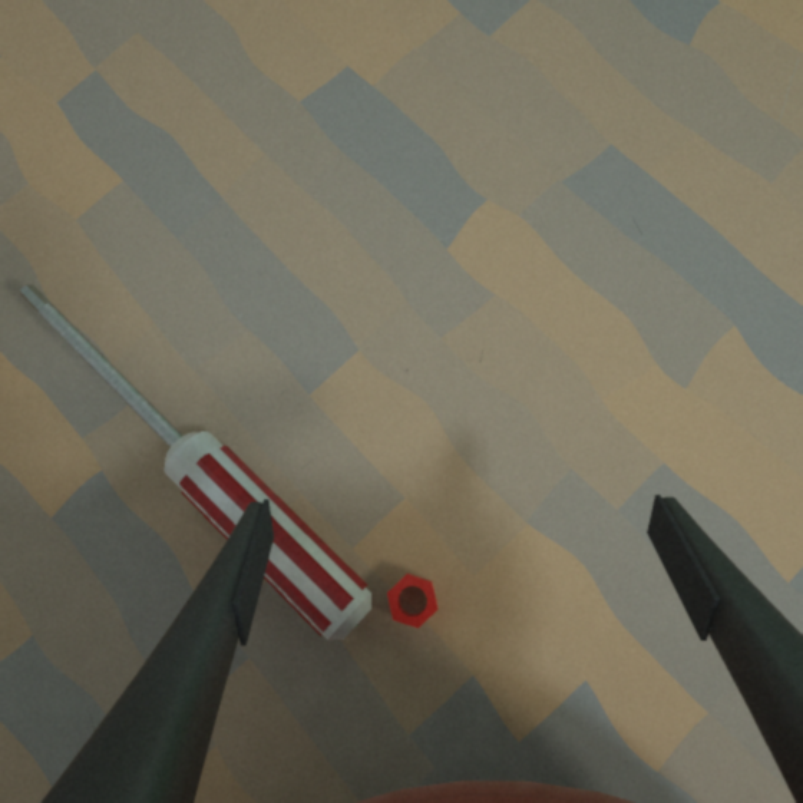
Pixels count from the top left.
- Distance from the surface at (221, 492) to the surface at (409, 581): 6 centimeters
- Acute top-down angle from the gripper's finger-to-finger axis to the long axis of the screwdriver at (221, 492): 44°
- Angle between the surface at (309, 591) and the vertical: 83°
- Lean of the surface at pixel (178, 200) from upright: 90°
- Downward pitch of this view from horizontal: 78°
